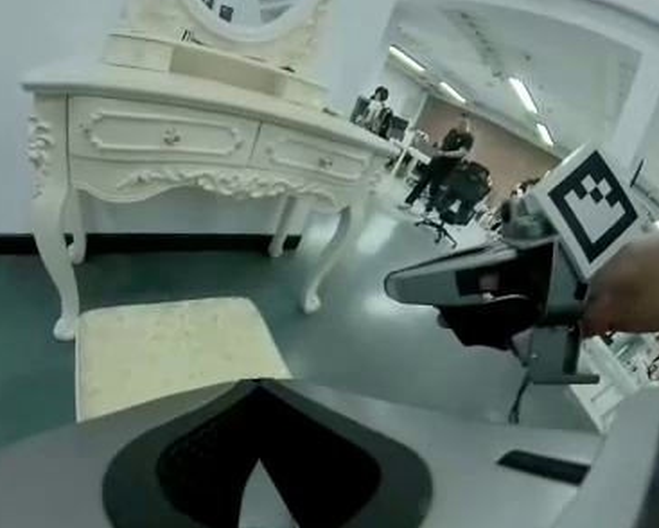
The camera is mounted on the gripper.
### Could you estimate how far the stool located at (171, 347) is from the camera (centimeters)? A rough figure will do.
From the lens, the stool located at (171, 347) is about 37 cm away.

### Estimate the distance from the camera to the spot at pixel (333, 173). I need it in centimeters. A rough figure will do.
The distance from the camera to the spot at pixel (333, 173) is 72 cm.

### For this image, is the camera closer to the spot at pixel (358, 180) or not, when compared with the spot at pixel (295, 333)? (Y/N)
Y.

